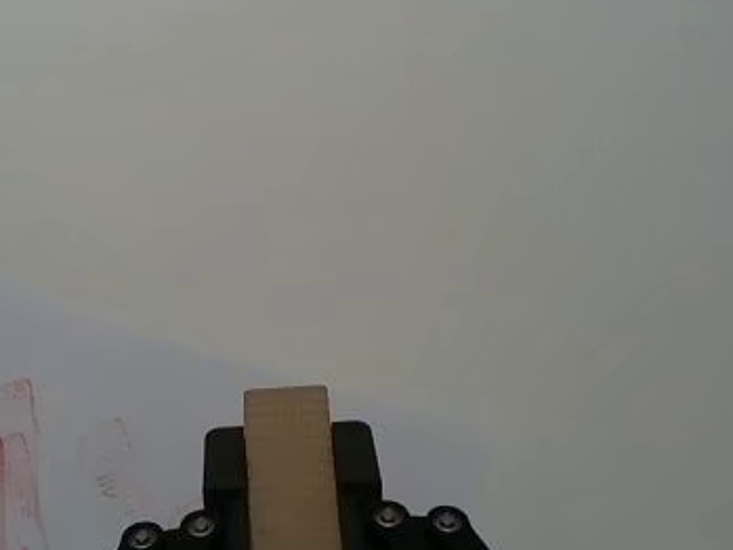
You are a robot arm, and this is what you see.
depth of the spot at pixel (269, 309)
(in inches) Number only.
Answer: 8.7
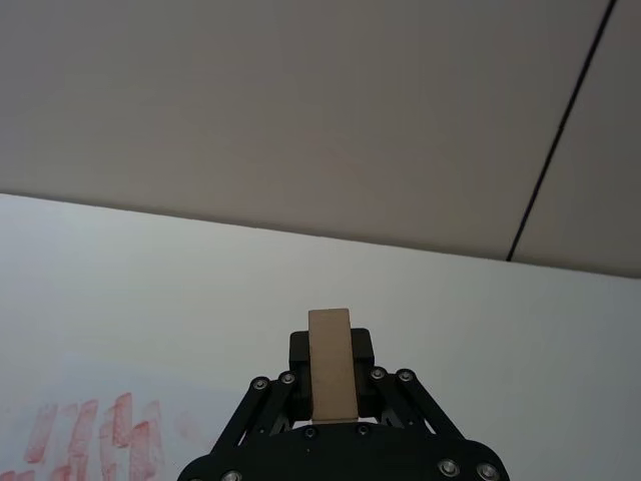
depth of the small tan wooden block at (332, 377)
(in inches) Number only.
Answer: 6.0
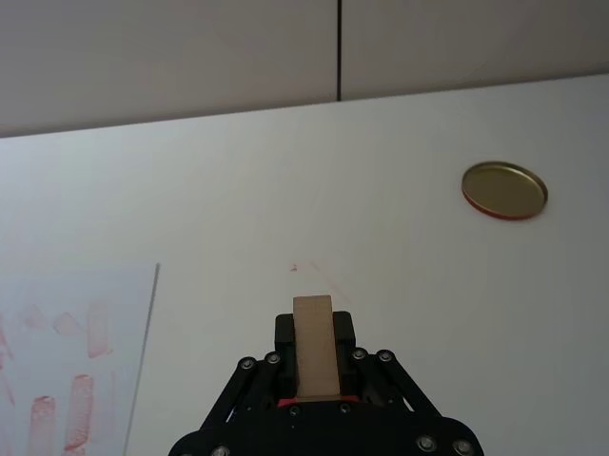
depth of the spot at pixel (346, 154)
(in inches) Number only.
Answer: 13.7
